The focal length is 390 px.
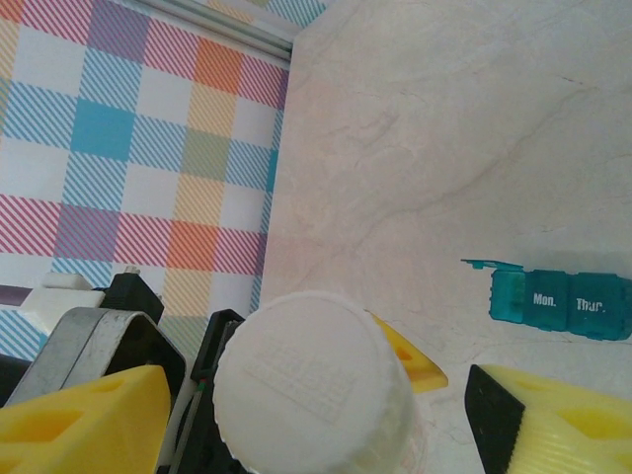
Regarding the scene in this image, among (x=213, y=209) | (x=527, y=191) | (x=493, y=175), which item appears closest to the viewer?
(x=527, y=191)

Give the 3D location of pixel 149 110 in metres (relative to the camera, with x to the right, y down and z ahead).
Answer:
(-0.287, -0.228, 0.685)

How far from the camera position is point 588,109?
0.905 feet

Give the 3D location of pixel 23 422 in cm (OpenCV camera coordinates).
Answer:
(-5.0, 3.2, 6.7)

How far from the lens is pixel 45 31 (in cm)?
60.5

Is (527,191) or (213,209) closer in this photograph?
(527,191)

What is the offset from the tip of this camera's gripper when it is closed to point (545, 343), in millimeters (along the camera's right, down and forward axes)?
(168, 41, 186)

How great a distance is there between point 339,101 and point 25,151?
48.9cm

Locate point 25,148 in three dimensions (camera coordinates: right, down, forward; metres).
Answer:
(-0.443, -0.139, 0.594)

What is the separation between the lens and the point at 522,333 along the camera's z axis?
0.965 feet

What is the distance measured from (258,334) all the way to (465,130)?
1.126 ft

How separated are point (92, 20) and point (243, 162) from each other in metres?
0.339

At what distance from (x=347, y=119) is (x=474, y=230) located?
0.903ft

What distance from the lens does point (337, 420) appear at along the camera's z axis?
7.2 centimetres

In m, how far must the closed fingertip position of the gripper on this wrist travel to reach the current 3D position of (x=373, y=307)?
0.363

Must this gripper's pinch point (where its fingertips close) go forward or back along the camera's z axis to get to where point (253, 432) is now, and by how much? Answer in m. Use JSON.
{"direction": "back", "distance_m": 0.019}

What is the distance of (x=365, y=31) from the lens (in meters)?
0.534

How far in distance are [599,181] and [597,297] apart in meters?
0.083

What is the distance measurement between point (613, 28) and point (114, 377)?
0.360m

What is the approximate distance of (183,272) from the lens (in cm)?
72.0

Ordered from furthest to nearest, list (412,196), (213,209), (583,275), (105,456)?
(213,209) → (412,196) → (583,275) → (105,456)

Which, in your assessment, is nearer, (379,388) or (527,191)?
(379,388)

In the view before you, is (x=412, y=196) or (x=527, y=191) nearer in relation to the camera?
(x=527, y=191)

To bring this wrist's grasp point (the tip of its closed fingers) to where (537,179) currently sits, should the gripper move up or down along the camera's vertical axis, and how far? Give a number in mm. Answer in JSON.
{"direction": "up", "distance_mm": 81}

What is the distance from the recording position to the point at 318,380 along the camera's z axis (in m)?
0.078

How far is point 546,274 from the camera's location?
0.862 feet

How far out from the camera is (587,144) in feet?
0.894
